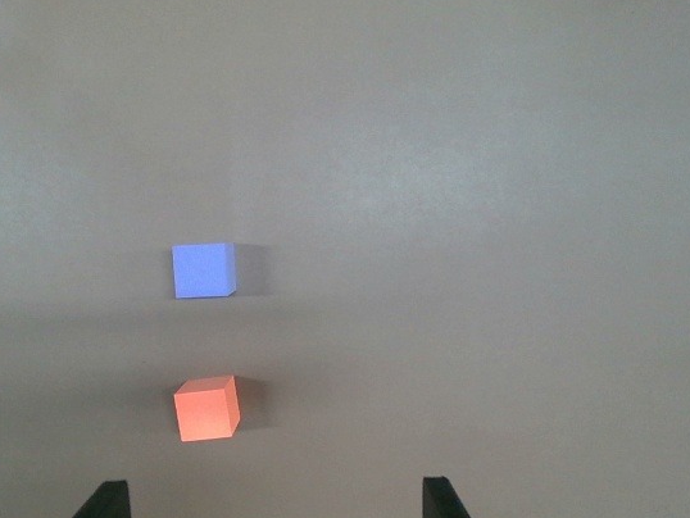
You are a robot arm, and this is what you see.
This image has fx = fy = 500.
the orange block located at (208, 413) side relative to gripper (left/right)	Left.
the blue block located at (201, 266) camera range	55 cm.
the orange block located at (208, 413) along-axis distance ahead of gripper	41 cm.
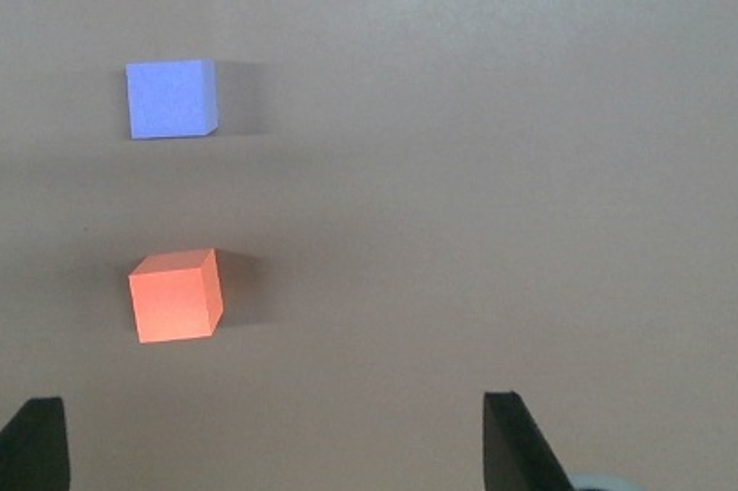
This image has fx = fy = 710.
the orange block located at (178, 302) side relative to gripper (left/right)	Left.
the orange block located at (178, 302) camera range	59 cm.
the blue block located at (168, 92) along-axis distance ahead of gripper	40 cm.
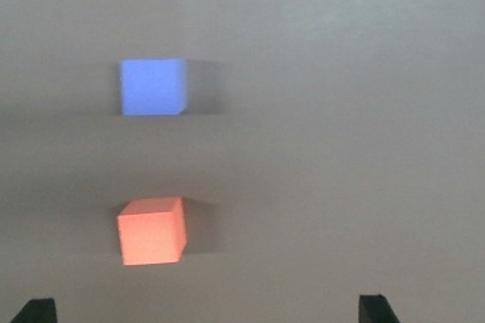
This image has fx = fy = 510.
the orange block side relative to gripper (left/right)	Left.
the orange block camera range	57 cm.
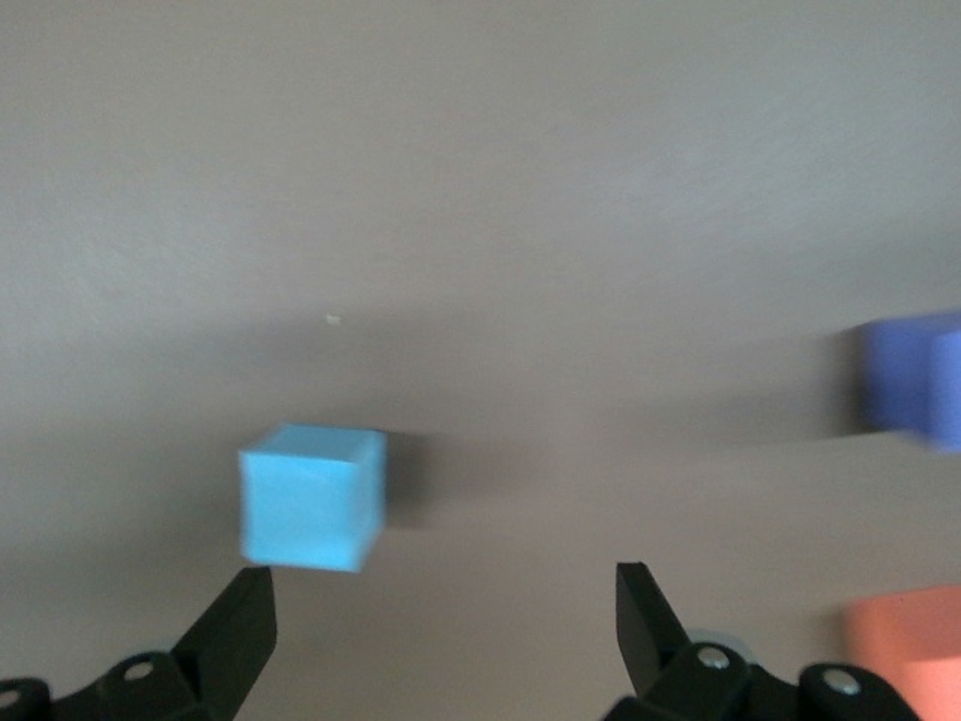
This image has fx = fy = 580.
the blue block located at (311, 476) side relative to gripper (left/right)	Left.
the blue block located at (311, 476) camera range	30 cm.
